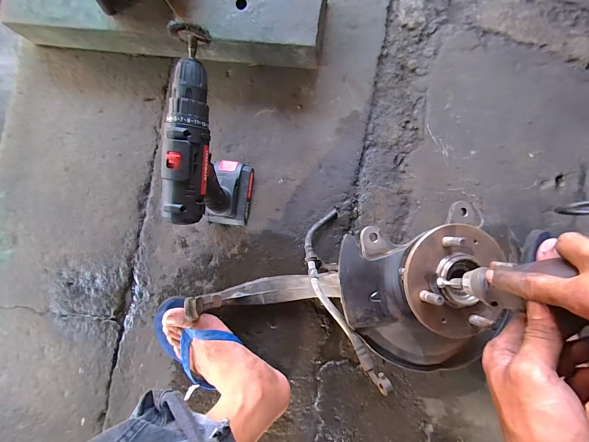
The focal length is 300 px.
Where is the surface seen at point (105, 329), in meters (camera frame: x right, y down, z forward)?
(-0.351, 0.202, 0.556)

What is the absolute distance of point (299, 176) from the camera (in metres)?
0.526

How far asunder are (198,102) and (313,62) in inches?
9.94

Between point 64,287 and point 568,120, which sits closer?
point 568,120

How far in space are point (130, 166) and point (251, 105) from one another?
251 millimetres

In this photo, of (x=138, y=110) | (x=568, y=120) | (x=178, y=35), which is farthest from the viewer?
(x=138, y=110)

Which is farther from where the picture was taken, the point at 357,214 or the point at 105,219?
the point at 105,219

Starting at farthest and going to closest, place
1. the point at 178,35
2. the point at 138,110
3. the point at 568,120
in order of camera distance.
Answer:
the point at 138,110 > the point at 568,120 > the point at 178,35

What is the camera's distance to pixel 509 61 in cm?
48.5

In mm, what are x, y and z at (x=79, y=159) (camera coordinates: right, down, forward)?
(-413, -118, 576)

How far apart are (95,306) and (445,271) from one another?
1.944 feet

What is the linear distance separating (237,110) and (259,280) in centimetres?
30.4

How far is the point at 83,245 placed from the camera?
1.859 feet

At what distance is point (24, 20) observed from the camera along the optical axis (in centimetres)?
52.9

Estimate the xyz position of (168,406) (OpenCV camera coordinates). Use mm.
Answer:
(-143, 210, 339)

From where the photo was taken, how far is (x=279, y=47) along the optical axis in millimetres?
479

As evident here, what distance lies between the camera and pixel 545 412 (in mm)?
199

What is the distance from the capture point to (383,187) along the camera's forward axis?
50.6 centimetres

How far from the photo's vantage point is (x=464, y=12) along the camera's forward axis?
0.500 meters

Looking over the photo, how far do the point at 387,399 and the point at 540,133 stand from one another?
19.36 inches

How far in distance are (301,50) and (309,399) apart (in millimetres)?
573

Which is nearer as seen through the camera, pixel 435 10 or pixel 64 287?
pixel 435 10

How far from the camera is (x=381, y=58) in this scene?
20.28 inches
